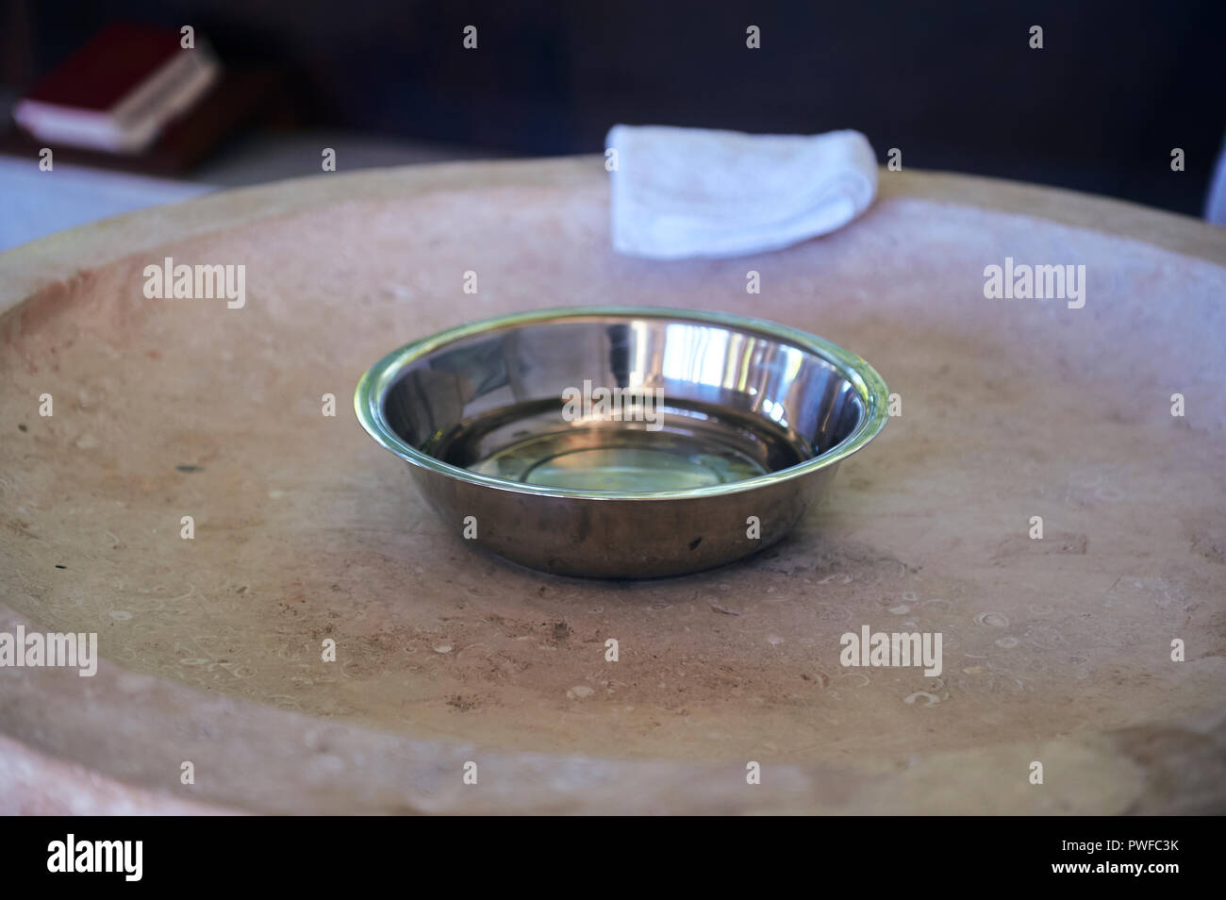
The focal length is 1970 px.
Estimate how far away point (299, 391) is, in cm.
109.1
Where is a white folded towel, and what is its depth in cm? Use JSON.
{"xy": [734, 189], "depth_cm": 117.4}
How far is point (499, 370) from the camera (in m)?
1.021
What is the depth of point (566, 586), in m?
0.921
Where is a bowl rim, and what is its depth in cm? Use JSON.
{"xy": [732, 322], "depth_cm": 102.2}
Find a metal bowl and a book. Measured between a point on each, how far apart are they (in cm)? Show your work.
Metal bowl: pixel (621, 442), depth ≈ 100.4 cm
Book: pixel (119, 91), depth ≈ 176.0 cm
Gap in the image plane ≈ 54.8 cm
Depth gap = 176.0 − 100.4 = 75.6 cm
Distance = √(gap in the image plane² + depth gap²) = √(54.8² + 75.6²) = 93.4 cm
